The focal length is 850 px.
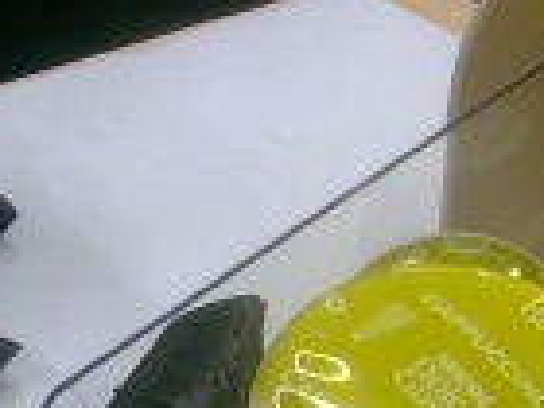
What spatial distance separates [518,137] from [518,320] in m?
0.078

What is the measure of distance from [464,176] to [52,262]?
248 millimetres

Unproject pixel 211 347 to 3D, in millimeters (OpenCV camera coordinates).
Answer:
(-6, 15, 88)

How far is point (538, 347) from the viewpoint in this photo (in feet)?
0.306

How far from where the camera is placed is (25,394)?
0.313m

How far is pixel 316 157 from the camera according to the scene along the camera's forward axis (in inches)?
17.09

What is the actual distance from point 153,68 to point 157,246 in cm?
15.6

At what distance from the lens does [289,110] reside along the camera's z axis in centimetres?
46.9

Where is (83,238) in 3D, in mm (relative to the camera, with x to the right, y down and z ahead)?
(-80, 16, 384)

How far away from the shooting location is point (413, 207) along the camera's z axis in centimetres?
15.8

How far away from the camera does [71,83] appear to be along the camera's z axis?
488 millimetres

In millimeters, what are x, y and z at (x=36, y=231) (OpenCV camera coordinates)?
(-100, 13, 387)

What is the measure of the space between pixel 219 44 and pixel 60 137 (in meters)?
0.126

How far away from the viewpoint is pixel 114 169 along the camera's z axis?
1.391 ft

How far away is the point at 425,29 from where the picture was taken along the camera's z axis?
1.808 feet

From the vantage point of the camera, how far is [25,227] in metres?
0.390
